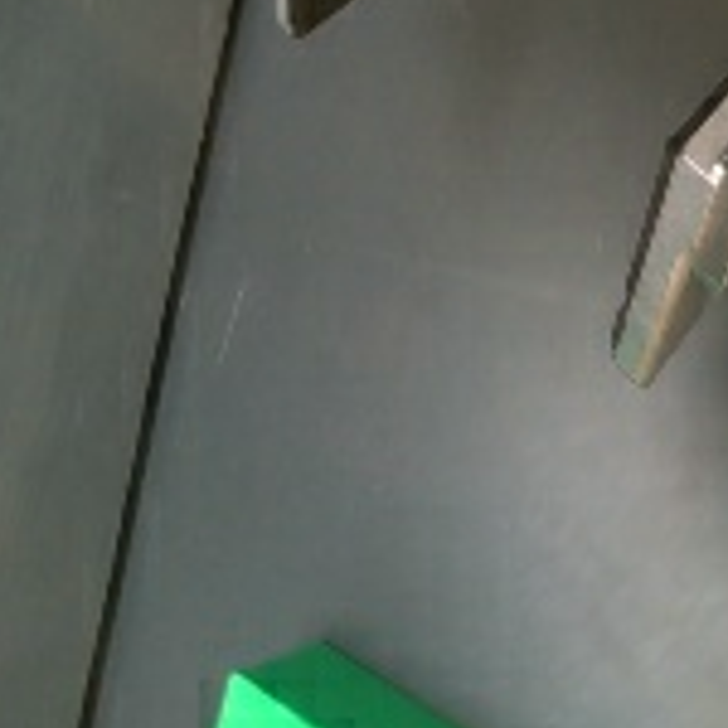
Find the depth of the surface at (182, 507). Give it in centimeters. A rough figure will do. 30
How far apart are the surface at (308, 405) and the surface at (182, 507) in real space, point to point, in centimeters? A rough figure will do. 6
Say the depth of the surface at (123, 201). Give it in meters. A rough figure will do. 0.29
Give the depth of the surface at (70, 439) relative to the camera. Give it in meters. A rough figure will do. 0.29
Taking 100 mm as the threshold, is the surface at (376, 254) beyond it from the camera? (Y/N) Y
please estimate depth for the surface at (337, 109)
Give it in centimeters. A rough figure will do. 28
